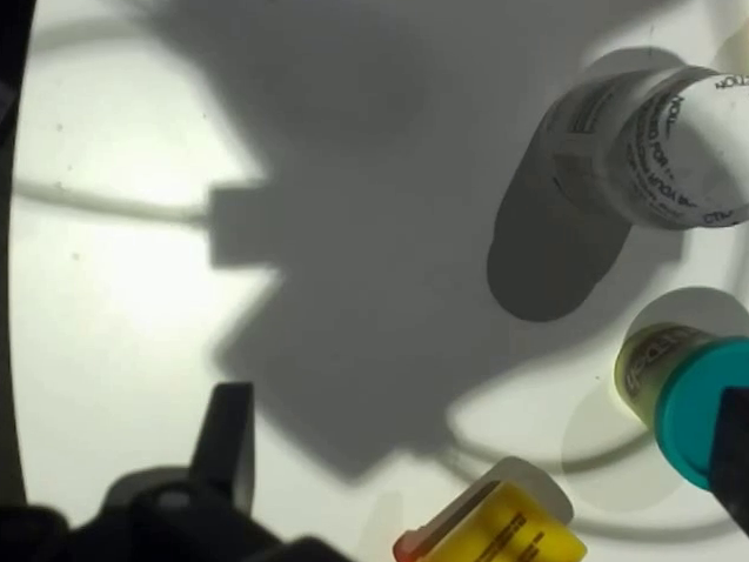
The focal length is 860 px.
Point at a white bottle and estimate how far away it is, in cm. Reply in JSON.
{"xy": [668, 141], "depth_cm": 22.2}
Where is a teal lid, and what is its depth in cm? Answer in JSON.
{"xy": [741, 362], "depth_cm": 26.9}
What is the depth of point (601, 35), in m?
0.300
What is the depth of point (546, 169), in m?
0.307
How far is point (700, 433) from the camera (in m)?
0.272
